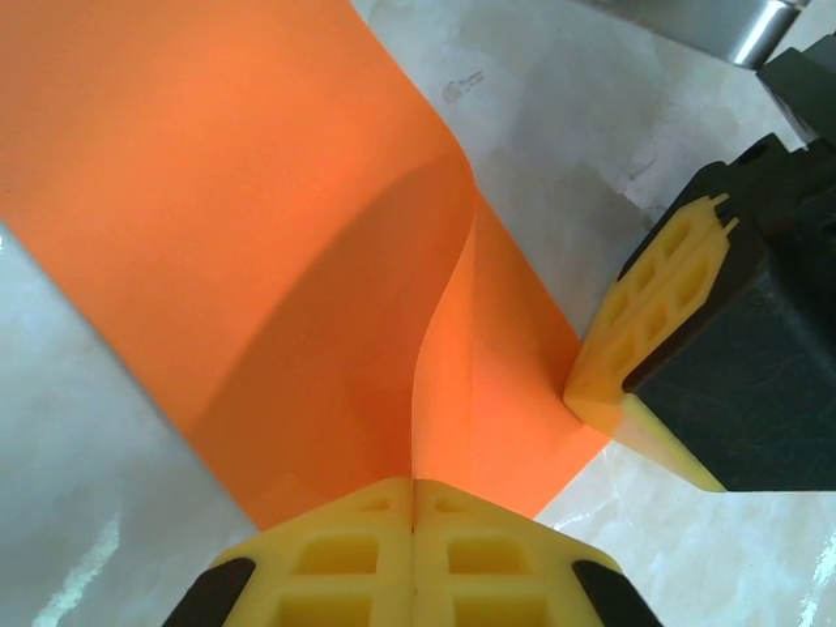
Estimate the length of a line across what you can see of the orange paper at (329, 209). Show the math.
True size ≈ 9.8 cm
Edges: (129, 369), (440, 121)
Apparent size = √((440 − 129)² + (369 − 121)²) = 398 px
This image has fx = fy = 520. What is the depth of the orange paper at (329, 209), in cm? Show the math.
Distance from the camera = focal length × true size ÷ apparent size = 520 × 9.8 ÷ 398 = 12.8 cm
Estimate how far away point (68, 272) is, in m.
0.110
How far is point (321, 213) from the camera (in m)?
0.127
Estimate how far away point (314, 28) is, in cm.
12.9
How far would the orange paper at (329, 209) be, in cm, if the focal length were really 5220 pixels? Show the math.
Distance from the camera = focal length × true size ÷ apparent size = 5220 × 9.8 ÷ 398 = 128.5 cm
